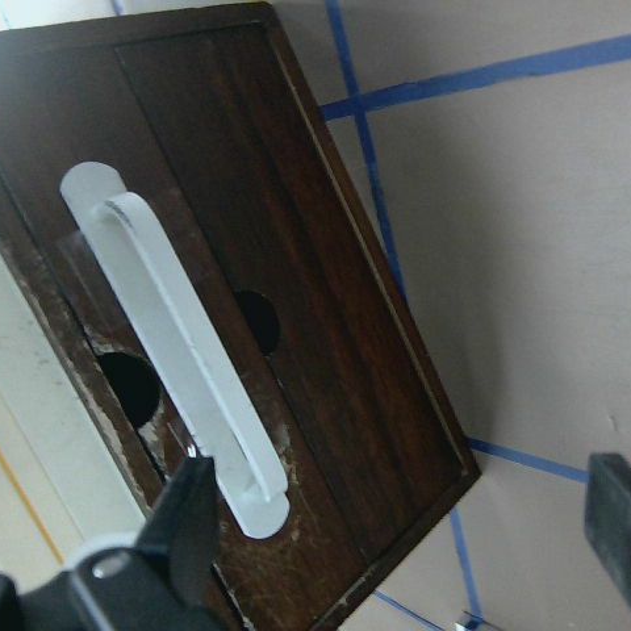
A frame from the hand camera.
What's the end-to-end length of the white bar handle (cm)? Roughly is fine. Just the number.
21
